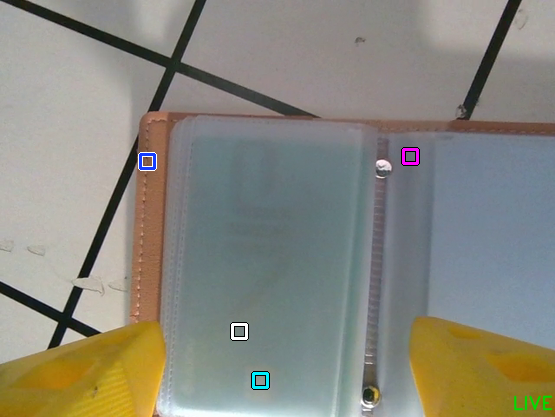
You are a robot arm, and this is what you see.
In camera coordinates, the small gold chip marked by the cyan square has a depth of 106 mm.
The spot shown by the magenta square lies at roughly 113 mm from the camera.
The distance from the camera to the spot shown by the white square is 107 mm.
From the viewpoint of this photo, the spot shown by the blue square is 119 mm away.
